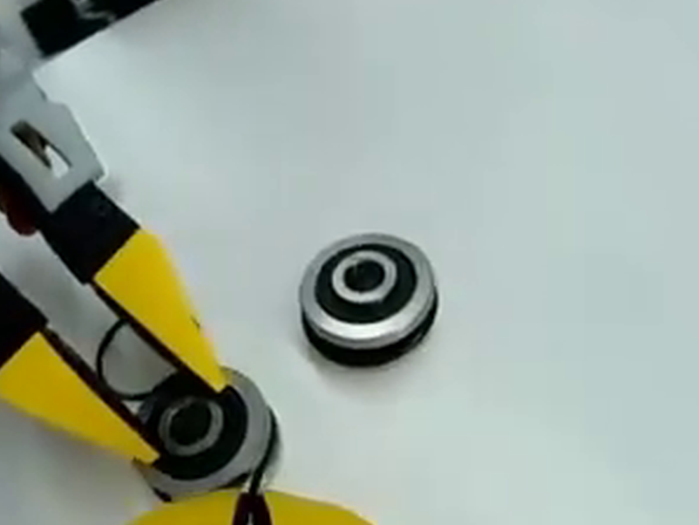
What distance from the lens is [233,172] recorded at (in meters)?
0.232

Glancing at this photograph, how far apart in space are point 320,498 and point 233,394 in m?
0.039

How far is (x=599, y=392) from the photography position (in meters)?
0.134

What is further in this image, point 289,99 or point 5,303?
point 289,99

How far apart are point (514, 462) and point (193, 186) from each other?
7.34 inches

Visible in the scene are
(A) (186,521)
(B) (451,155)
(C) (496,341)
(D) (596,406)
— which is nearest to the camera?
(A) (186,521)

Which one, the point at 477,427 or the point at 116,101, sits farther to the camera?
the point at 116,101

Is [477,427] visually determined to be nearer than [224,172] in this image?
Yes

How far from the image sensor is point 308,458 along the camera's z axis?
13.6 cm

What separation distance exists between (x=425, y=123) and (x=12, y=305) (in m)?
0.194

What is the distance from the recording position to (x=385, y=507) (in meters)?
0.124

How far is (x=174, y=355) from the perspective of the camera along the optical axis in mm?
126

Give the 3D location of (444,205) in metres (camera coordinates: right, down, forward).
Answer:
(0.038, -0.022, 0.194)

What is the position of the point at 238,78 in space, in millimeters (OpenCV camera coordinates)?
(-70, -121, 303)

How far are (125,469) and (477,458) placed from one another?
10.9 cm

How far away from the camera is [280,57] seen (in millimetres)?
312

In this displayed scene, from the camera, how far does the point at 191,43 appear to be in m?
0.372

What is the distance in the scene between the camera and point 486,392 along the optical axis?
14.2 cm

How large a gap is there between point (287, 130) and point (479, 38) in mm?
144

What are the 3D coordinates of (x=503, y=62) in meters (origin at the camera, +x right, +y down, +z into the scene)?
(0.093, -0.113, 0.262)

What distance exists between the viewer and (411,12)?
1.084 feet

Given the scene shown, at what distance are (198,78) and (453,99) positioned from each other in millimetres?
180

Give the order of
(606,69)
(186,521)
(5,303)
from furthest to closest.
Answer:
(606,69)
(5,303)
(186,521)
